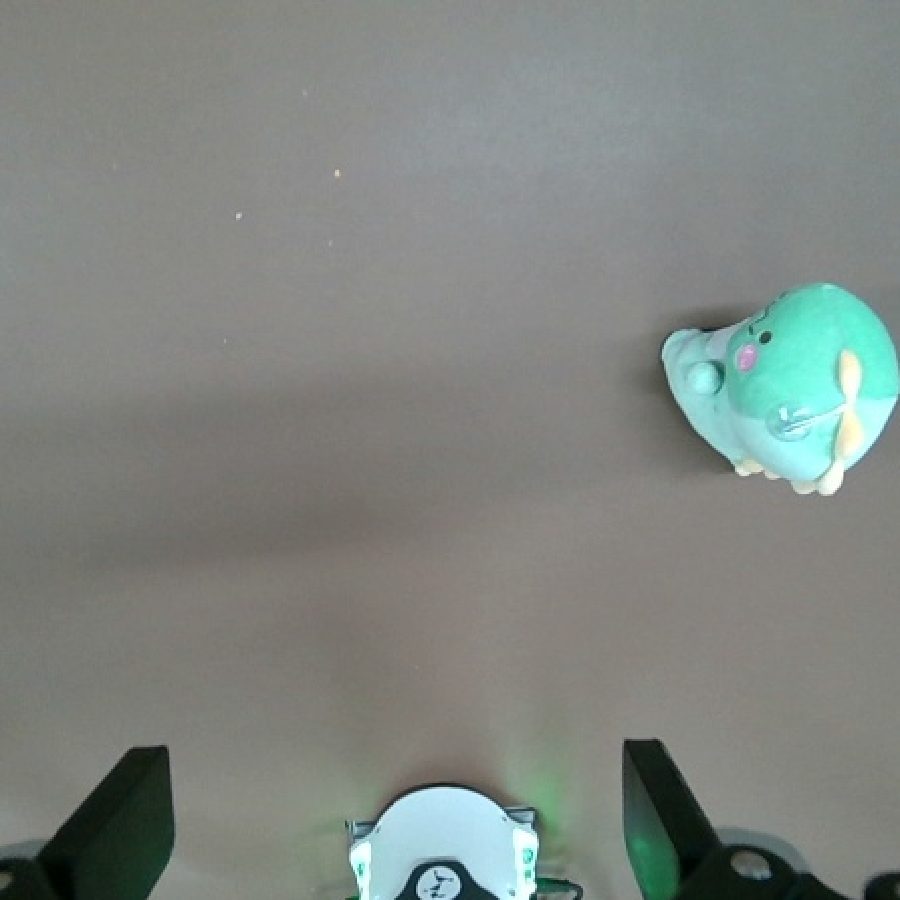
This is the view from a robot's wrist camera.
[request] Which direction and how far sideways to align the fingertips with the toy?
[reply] For the toy: 22.2 cm right.
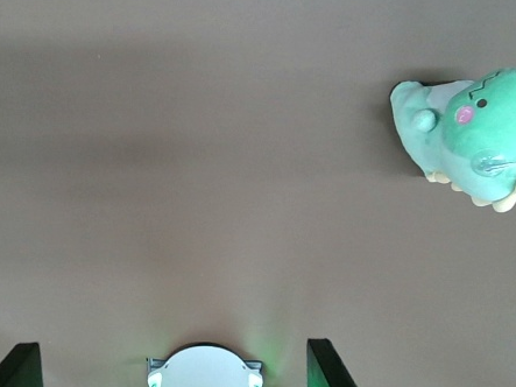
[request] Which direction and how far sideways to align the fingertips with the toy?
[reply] For the toy: 26.8 cm right.
